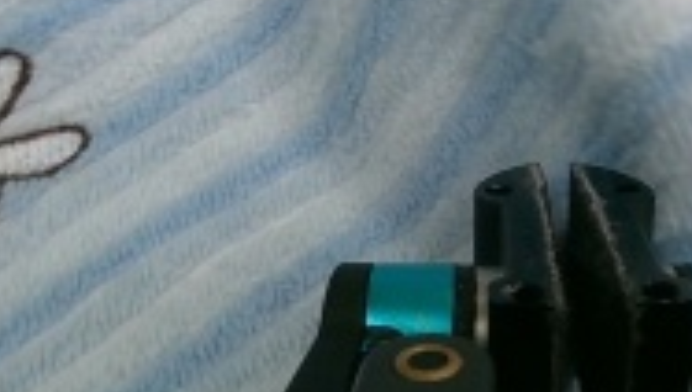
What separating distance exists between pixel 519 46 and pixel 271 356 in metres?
0.050

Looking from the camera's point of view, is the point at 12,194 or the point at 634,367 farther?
the point at 12,194

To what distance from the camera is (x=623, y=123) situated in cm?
9.6

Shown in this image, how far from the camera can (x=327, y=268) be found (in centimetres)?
10.3

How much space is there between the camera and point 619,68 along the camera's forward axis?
9.6 cm

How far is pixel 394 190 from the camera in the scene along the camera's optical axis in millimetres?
106

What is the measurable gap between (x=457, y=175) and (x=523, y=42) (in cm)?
2.0

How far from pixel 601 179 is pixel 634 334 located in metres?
0.025

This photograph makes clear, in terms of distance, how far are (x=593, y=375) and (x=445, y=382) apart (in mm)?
24

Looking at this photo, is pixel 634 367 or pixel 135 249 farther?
pixel 135 249

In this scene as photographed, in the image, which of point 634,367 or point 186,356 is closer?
point 634,367

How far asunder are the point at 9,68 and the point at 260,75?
34 mm

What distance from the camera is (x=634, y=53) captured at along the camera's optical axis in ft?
0.313

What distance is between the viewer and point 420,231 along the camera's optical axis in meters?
0.102

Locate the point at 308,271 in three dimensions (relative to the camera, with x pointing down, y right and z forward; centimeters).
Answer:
(1.0, -0.4, 10.3)

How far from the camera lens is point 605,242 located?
0.251 feet

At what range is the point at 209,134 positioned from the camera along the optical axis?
114 millimetres

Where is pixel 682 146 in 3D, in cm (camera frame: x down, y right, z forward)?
(-0.6, 4.1, 9.2)

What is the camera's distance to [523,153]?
0.332 feet

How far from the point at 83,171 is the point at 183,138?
0.013 m

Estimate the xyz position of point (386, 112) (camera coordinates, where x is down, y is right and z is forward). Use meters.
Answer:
(-0.011, 0.006, 0.111)
